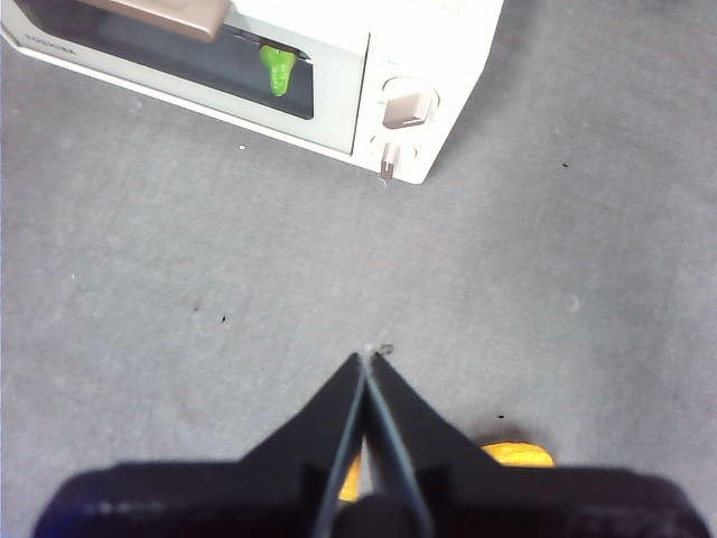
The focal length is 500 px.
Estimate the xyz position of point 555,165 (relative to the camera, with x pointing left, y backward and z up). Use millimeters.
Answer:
(-183, -494, 99)

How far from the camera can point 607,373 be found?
1.495 feet

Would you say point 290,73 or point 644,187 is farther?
point 644,187

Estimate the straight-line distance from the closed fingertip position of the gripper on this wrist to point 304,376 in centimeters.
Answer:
31.1

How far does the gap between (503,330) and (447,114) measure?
21.3cm

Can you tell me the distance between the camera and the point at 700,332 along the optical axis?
0.475m

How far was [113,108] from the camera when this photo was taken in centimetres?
45.3

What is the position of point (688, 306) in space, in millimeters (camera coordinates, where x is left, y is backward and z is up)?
(-303, -478, -37)

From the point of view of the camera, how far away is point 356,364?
119 mm

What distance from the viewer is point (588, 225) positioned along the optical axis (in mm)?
484

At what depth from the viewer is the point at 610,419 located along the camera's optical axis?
44.7 centimetres

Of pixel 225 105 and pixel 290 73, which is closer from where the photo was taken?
pixel 290 73

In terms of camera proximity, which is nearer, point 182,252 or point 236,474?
point 236,474

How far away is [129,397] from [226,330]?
90 millimetres

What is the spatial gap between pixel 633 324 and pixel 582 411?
0.316 ft

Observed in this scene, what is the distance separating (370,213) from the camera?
1.513ft

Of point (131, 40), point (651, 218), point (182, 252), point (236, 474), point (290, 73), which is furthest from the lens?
point (651, 218)

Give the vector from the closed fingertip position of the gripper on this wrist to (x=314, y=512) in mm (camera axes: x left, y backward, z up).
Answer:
(8, 58, -2)

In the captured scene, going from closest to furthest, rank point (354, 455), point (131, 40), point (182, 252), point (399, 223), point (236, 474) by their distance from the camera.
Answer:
point (236, 474) < point (354, 455) < point (131, 40) < point (182, 252) < point (399, 223)

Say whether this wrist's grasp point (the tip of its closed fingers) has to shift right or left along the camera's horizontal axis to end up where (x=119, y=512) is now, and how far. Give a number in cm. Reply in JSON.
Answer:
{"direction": "left", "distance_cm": 2.6}

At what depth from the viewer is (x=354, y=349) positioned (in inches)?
17.07

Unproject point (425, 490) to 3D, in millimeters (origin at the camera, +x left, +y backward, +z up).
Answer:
(-8, -69, -31)

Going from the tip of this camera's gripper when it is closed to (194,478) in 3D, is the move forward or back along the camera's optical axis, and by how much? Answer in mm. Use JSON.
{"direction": "back", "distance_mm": 68}

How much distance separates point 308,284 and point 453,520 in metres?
0.389

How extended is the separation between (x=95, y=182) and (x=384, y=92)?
0.274 meters

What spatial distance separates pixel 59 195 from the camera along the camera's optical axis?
43.0cm

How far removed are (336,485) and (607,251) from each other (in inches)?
18.21
